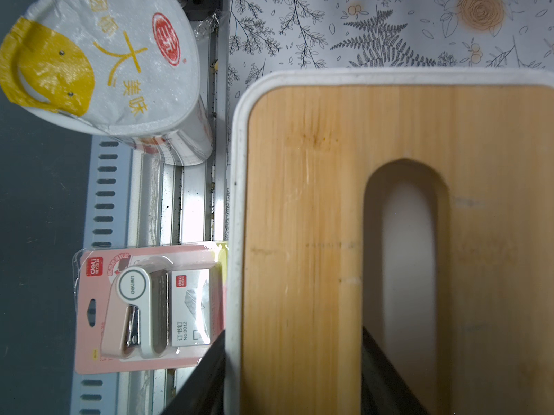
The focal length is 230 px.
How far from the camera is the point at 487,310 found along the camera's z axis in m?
0.07

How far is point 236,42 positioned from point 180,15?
11.5cm

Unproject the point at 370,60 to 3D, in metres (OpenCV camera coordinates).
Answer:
(0.091, -0.132, 0.220)

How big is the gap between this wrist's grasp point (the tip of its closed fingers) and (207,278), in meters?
0.12

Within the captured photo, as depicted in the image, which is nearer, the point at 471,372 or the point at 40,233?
the point at 471,372

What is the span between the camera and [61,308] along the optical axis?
216 mm

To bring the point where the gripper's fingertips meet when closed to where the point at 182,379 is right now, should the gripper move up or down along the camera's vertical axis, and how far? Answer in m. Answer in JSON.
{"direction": "down", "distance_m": 0.088}

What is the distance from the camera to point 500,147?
0.08m

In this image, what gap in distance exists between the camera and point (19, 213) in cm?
22.8

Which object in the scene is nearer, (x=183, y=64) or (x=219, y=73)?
(x=183, y=64)

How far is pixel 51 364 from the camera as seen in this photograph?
21.1 centimetres

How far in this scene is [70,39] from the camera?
13.0 cm

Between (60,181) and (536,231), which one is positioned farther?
(60,181)

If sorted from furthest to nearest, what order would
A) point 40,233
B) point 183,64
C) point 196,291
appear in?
point 40,233, point 196,291, point 183,64

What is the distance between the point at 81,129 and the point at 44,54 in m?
0.04

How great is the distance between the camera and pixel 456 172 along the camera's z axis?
0.08 m

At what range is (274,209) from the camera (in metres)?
0.08

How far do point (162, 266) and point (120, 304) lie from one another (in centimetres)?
3.6

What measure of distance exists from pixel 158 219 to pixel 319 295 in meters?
0.19

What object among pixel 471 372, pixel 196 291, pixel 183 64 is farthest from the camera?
pixel 196 291

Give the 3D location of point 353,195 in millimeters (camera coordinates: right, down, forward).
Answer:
(27, -4, 81)

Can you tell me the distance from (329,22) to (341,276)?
0.802 ft

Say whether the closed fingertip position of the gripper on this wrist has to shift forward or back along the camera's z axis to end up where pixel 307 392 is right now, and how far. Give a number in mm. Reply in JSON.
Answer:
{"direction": "back", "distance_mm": 19}

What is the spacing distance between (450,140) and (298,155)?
0.179ft

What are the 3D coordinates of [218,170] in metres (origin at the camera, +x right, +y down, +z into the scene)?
(-0.053, -0.032, 0.220)

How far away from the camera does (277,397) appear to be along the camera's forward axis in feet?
0.25

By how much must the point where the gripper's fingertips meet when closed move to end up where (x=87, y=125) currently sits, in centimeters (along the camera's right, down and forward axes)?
(-10.0, -8.9, 2.6)
